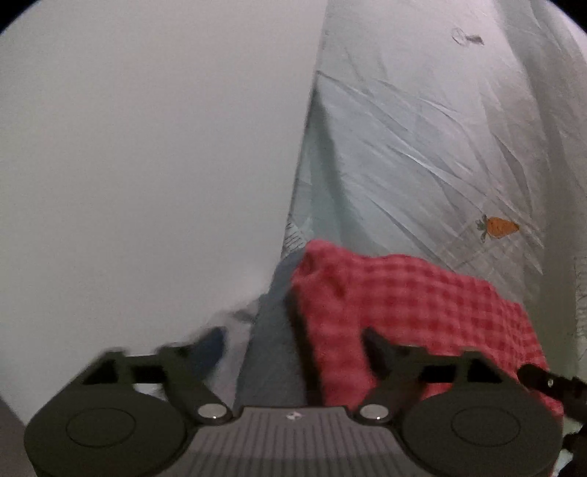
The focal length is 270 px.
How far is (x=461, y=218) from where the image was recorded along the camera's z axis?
29.6cm

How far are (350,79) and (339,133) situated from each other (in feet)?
0.26

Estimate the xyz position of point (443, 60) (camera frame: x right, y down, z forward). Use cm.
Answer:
(19.5, -24.8, 23.8)

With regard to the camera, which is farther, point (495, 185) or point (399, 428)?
point (495, 185)

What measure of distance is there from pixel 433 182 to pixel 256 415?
0.34 meters

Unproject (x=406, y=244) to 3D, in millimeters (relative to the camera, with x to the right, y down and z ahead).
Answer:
(152, -14, 337)

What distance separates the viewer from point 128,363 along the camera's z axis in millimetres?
75

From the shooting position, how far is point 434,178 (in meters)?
0.30

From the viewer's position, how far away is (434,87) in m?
0.26

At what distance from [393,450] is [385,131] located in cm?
34.7

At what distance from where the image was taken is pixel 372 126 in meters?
0.31

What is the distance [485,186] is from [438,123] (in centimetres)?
10.0

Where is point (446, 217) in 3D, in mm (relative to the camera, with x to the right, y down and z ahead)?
(199, -47, 305)

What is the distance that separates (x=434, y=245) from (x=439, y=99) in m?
0.19

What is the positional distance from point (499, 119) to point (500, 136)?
0.077ft

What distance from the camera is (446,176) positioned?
291 millimetres

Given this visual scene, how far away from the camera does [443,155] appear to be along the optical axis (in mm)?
285

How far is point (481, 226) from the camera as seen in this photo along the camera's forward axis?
0.28 metres

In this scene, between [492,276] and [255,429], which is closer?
[255,429]

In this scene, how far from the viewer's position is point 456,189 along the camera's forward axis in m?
0.29

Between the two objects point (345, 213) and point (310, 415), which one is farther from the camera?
point (345, 213)
